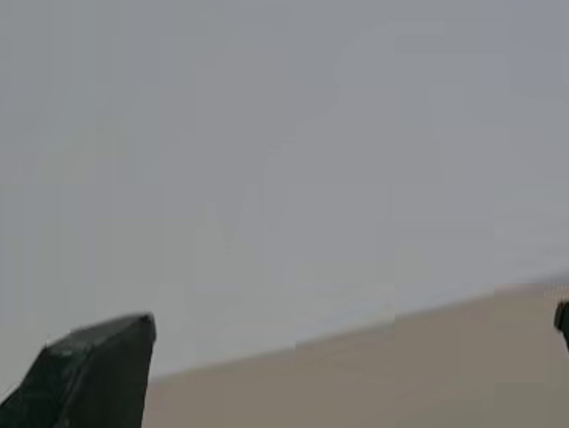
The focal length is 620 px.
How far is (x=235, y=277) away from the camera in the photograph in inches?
23.85

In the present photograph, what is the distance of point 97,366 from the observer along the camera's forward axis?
0.076m

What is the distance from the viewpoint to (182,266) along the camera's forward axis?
0.598m

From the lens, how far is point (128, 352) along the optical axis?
0.300ft
